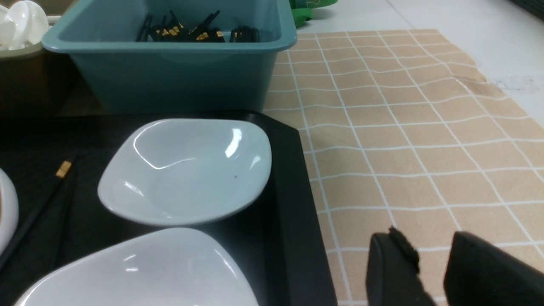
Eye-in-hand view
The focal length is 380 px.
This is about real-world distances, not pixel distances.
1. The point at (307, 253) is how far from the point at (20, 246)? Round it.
approximately 9 inches
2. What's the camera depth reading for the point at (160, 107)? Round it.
approximately 16 inches
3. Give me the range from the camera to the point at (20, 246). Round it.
approximately 11 inches
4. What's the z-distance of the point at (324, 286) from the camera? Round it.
approximately 9 inches
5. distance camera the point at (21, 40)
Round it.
approximately 15 inches
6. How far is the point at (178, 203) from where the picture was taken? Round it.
approximately 13 inches
